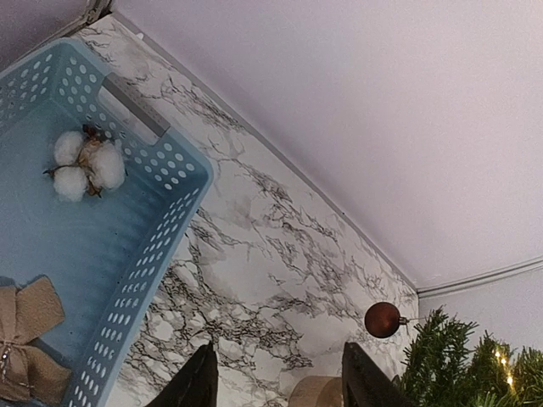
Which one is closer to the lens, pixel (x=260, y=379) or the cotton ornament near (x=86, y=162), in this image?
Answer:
The cotton ornament near (x=86, y=162)
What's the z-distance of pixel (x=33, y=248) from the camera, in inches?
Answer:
About 7.5 inches
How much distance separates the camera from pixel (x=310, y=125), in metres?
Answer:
About 0.488 metres
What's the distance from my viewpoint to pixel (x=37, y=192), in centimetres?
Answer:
About 20.6 centimetres
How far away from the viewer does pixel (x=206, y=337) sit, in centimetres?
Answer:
About 29.8 centimetres
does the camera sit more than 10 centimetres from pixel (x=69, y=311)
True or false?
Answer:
True
